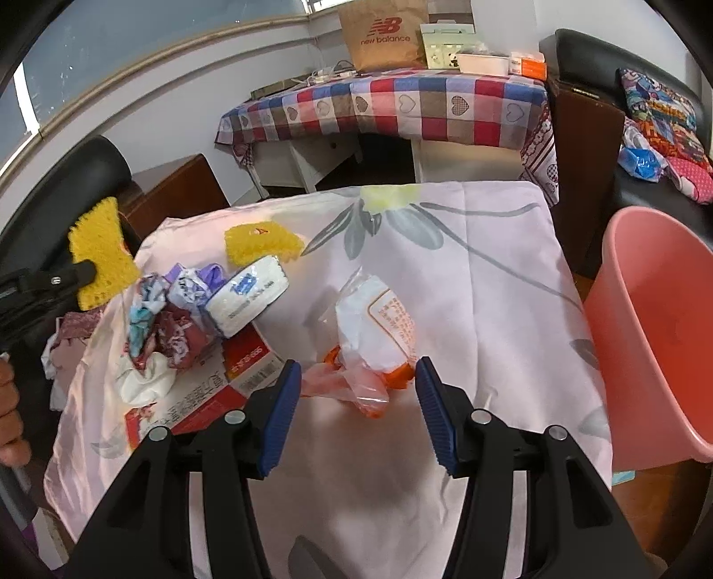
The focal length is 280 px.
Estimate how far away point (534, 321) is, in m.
0.14
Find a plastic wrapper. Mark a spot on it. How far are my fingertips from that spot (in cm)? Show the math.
Where the fingertips would meet: pixel (359, 369), depth ~ 12.9 cm
Plastic wrapper: pixel (372, 360), depth ~ 12.2 cm
Forward = object depth - fingertip depth = 12.2 - 12.9 = -0.7 cm
Right of the fingertips ~ 0.6 cm
Down from the fingertips ~ -0.6 cm
Straight-line distance = sqrt(forward**2 + right**2 + down**2) = sqrt((-0.7)**2 + 0.6**2 + (-0.6)**2) = 1.1 cm
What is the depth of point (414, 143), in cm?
75.7
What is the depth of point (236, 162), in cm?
118.8
